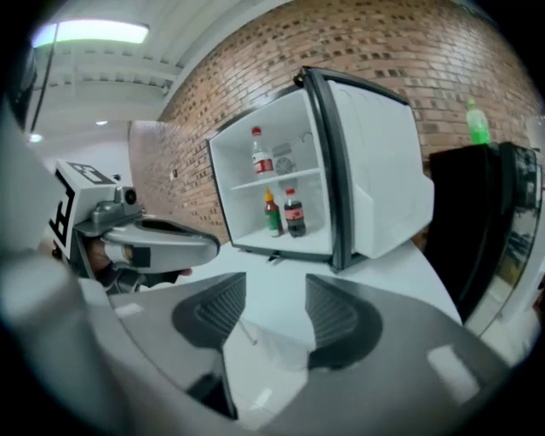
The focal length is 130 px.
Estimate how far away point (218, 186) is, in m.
0.461
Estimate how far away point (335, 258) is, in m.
0.272
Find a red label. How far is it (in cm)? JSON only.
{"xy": [263, 167], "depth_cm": 39.2}
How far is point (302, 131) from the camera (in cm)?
44.2
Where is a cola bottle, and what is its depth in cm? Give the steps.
Pixel: (294, 214)
Edges: (289, 188), (298, 236)
Apparent span = √((298 − 289)² + (236 − 188)²) = 49 px
Actual span ≈ 15.7 cm
Depth = focal length × actual span ÷ apparent span = 130 × 15.7 ÷ 49 = 41.7 cm
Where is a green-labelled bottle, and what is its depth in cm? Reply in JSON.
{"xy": [273, 215], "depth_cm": 44.5}
